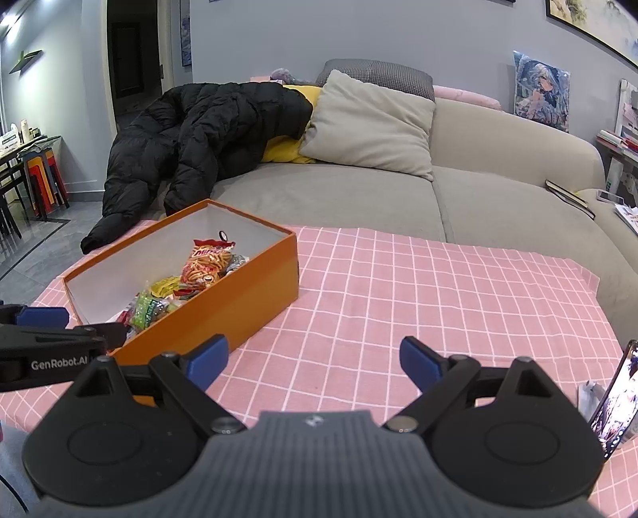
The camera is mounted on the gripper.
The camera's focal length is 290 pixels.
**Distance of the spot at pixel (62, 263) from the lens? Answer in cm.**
127.9 cm.

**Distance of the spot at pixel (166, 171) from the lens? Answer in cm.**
72.8 cm.

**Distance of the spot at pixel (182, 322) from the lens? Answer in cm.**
29.3 cm.

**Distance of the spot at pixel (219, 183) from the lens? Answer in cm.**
88.8 cm.

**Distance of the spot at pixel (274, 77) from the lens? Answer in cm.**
121.1 cm.

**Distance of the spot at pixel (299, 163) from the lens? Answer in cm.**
97.1 cm.

